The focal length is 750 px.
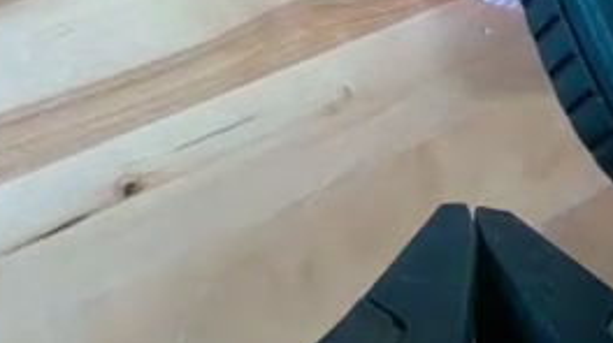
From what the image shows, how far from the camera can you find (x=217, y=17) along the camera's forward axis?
26.4 cm

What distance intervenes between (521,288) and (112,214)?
18.1 cm

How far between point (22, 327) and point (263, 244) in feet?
0.230

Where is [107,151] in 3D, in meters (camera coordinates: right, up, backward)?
(-0.061, 0.007, -0.245)

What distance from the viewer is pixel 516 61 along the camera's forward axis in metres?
0.268

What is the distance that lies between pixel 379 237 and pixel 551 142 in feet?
0.236

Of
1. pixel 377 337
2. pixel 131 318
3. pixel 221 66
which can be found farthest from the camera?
pixel 221 66

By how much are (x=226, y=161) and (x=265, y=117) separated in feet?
0.065

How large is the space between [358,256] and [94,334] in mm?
80

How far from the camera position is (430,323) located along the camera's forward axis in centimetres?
6.9

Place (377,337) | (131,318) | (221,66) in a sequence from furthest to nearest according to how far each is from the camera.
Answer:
(221,66) > (131,318) > (377,337)

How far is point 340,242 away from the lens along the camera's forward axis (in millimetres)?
241

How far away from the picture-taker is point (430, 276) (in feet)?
0.258

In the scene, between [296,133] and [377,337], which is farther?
[296,133]

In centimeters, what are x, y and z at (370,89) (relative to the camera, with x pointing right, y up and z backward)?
(2.3, 2.9, -25.9)

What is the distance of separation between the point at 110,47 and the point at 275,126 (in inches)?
2.37

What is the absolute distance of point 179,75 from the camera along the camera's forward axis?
256 mm

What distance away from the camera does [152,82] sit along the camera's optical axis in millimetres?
254

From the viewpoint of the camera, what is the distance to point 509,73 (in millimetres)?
266

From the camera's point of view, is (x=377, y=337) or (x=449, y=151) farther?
(x=449, y=151)

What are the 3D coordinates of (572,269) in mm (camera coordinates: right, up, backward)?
(29, -11, -79)

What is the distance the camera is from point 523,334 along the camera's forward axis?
74 millimetres

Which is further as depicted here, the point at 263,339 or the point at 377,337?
the point at 263,339
